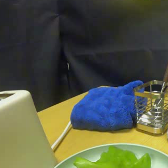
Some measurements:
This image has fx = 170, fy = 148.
### Could you estimate how far the metal utensil holder at pixel (152,107) is from the camera? A rough figure will do.
0.37 m

### Is the spot at (77,87) at a shallower depth than the blue cloth at pixel (106,107)?
Nope

### Which is closer to the camera if you compare the spot at (24,165) and the spot at (107,18)?
The spot at (24,165)

### Checking: how far is the spot at (154,12) from my camera right now? A rough figure will do.
0.62 m

### From the camera, how far is the spot at (20,154)? A rough figure will do.
0.20 m

### dist the metal utensil holder at pixel (152,107) to the spot at (5,25)? A rough figure will do.
0.90 m

### farther from camera: the spot at (110,133) or the spot at (5,25)?
The spot at (5,25)

### how far away is the spot at (20,154) from the spot at (107,18)
A rough figure will do.
0.79 m

